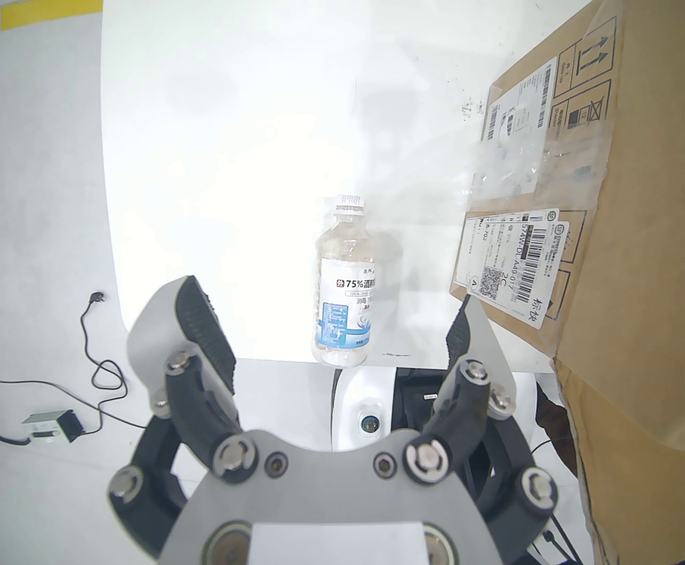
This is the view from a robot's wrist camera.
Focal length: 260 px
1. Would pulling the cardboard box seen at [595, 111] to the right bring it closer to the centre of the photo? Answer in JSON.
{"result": "no"}
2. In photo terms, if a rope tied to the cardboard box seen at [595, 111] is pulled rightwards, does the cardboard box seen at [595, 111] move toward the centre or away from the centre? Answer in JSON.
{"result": "away from the centre"}
